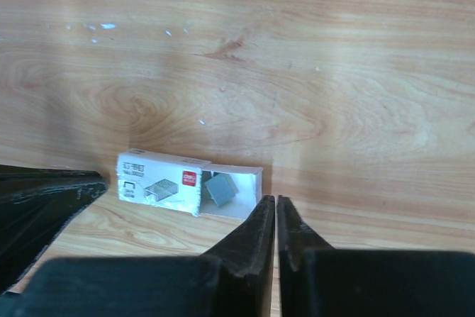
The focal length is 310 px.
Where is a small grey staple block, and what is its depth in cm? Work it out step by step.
Position in the image: (218, 184)
Opposite edges: (213, 176), (228, 202)
Size in pixels = sqrt((228 - 213)^2 + (202 - 176)^2) = 30 px
Actual size: about 1.8 cm
Distance from the camera = focal length * actual size / size in pixels = 310 * 1.8 / 30 = 18.6 cm
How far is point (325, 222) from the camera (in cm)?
19.0
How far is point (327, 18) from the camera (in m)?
0.160
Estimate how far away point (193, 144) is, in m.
0.191
